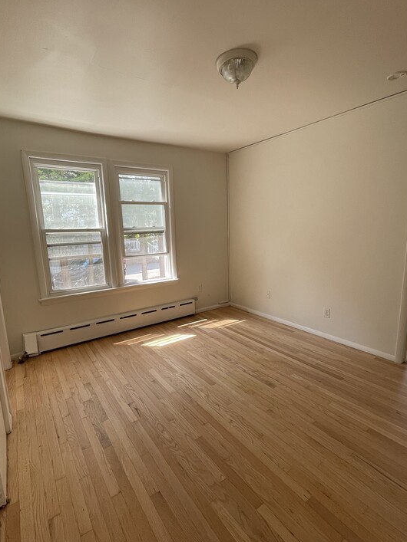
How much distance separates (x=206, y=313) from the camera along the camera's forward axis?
4517 millimetres

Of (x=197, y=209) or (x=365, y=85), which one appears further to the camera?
(x=197, y=209)

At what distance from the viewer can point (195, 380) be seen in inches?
98.0

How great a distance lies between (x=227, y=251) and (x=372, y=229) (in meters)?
2.35

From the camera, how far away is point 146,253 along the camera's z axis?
12.7ft

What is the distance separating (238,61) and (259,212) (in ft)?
7.73

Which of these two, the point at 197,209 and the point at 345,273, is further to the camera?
the point at 197,209

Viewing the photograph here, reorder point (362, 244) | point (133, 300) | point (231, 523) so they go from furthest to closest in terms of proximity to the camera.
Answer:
point (133, 300), point (362, 244), point (231, 523)

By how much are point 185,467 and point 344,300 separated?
8.22ft

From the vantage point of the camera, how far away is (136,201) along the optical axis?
369cm

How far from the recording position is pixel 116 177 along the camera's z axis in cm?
347

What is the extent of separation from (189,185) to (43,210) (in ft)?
6.77

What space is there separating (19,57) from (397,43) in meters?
2.50

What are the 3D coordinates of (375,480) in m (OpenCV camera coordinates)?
(0.97, 1.20, 1.50)

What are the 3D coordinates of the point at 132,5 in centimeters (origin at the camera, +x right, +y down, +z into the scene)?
(-38, -141, 142)

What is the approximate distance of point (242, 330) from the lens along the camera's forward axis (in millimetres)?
3706

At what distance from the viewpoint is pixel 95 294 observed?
3.43 m

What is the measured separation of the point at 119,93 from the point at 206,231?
2422 millimetres

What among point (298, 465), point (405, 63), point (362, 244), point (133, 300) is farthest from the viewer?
point (133, 300)

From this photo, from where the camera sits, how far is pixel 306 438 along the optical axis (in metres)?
1.79

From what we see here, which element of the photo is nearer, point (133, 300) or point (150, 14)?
point (150, 14)

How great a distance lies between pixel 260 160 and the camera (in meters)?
3.91

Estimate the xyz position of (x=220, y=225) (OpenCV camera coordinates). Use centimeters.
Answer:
(27, -77, 456)
